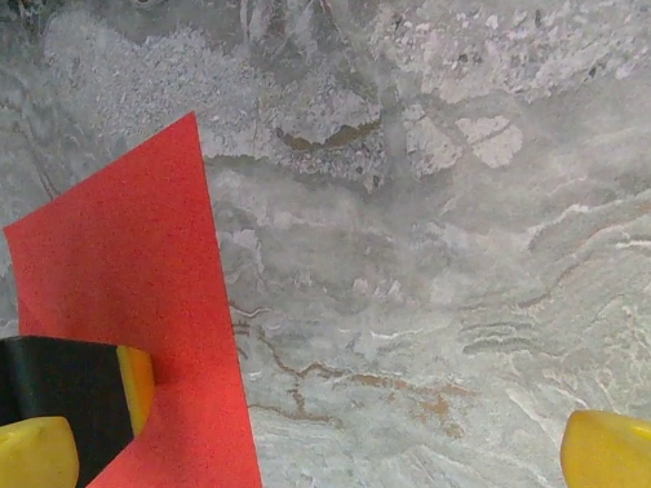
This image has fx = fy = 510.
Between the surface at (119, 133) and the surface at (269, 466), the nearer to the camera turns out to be the surface at (269, 466).
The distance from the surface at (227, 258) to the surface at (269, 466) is 8 cm.
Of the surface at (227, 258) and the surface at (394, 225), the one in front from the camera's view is the surface at (394, 225).
